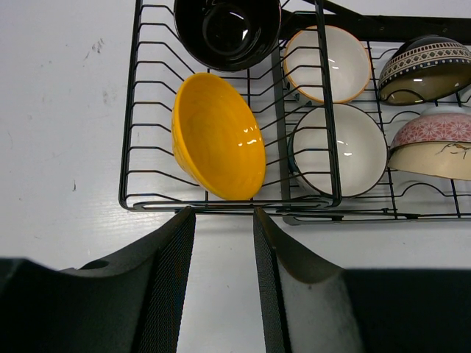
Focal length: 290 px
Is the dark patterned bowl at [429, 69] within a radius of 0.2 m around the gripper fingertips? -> No.
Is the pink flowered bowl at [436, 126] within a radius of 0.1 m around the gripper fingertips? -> No.
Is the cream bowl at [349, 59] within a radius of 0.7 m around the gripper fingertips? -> Yes.
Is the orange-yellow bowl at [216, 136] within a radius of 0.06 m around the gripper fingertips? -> No.
